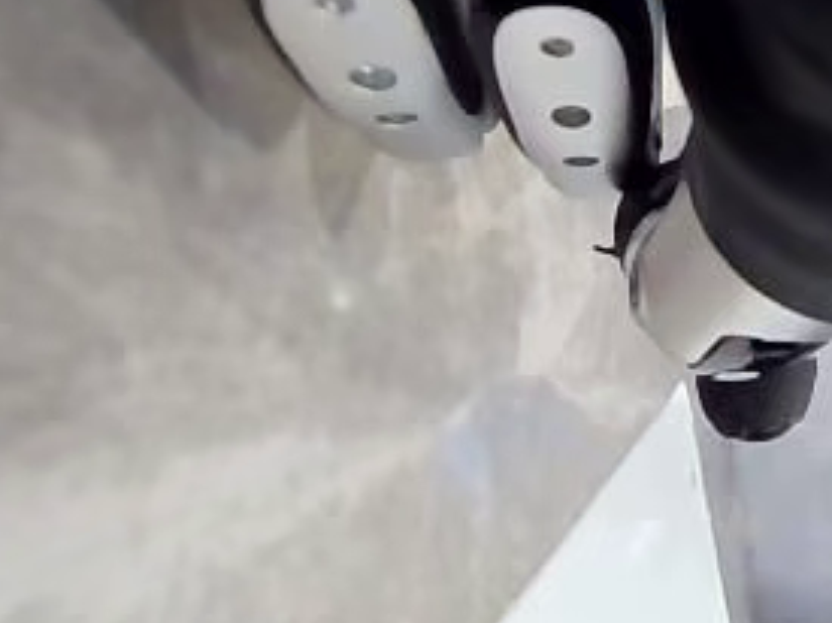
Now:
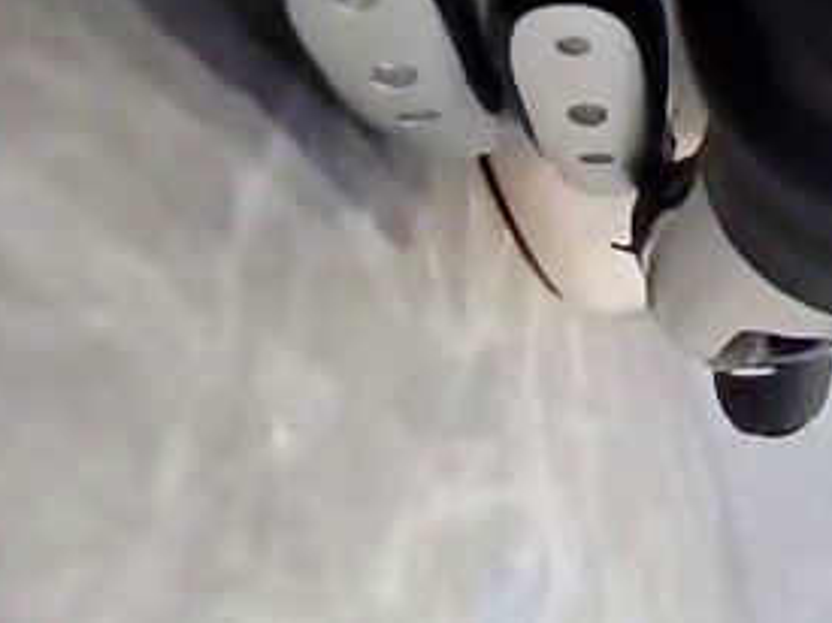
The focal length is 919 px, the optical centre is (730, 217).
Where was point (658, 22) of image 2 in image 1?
on the gripper
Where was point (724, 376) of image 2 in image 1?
on the gripper
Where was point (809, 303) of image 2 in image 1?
on the gripper
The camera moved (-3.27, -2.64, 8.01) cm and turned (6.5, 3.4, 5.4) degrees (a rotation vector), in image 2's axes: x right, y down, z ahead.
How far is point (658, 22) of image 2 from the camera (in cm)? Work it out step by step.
Same point in image 1: it moves with the camera, so can't triangulate
Depth by eye ≈ 10.0 cm
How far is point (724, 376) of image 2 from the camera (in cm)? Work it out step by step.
Same point in image 1: it moves with the camera, so can't triangulate
Depth by eye ≈ 14.0 cm
